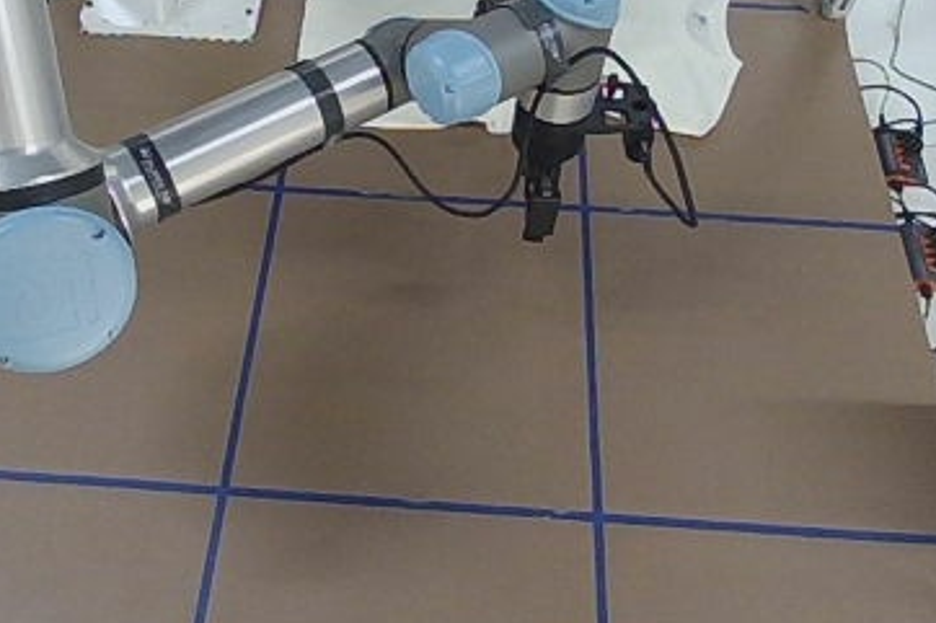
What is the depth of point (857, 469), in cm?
103.3
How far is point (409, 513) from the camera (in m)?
1.00
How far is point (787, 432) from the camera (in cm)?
105.9
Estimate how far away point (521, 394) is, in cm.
108.5
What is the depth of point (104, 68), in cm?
137.3
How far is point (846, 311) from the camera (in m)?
1.15
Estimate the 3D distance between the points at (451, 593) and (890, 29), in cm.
118.5
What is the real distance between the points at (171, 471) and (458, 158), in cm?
54.0
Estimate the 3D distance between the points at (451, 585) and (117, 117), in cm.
75.6
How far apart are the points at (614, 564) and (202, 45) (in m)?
0.90
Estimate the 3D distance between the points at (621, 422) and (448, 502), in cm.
21.6
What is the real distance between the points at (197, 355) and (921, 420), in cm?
82.1
